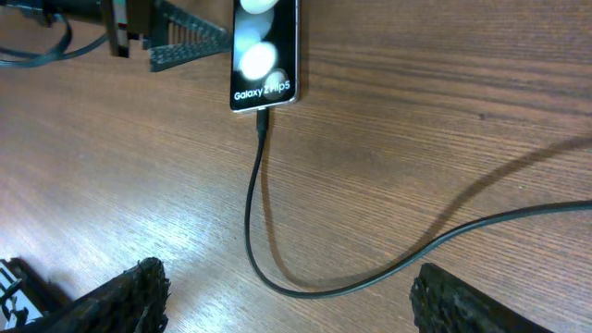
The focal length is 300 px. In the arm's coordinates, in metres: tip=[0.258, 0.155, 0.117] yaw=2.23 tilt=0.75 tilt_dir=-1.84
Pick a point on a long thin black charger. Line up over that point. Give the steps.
Long thin black charger: at (564, 207)
Going straight down, the gripper lands at: (383, 241)
Offset right in the picture ≈ 0.098 m
Offset up in the picture ≈ 0.023 m
Picture right, in the arm's axes = (cos(yaw), sin(yaw)) = (cos(2.23), sin(2.23)) = (-0.612, 0.790)
Picture up, in the arm's axes = (-sin(yaw), cos(yaw)) = (-0.790, -0.612)
Move = offset right × picture right + offset up × picture up = 0.098 × (-0.612, 0.790) + 0.023 × (-0.790, -0.612) = (-0.078, 0.063) m
New position = tip + move = (0.258, 0.155) + (-0.078, 0.063) = (0.180, 0.218) m
Distance to move = √((-0.078)² + 0.063²) = 0.100 m
Already lined up (within 0.02 m)? 0.100 ≥ 0.02, so no
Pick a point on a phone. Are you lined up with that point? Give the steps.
Phone: at (264, 75)
Going straight down, the gripper lands at: (383, 241)
Offset right in the picture ≈ -0.097 m
Offset up in the picture ≈ 0.139 m
Picture right, in the arm's axes = (cos(yaw), sin(yaw)) = (cos(2.23), sin(2.23)) = (-0.612, 0.790)
Picture up, in the arm's axes = (-sin(yaw), cos(yaw)) = (-0.790, -0.612)
Move = offset right × picture right + offset up × picture up = -0.097 × (-0.612, 0.790) + 0.139 × (-0.790, -0.612) = (-0.050, -0.162) m
New position = tip + move = (0.258, 0.155) + (-0.050, -0.162) = (0.208, -0.007) m
Distance to move = √((-0.050)² + (-0.162)²) = 0.170 m
Lined up (within 0.02 m)? 0.170 ≥ 0.02, so no
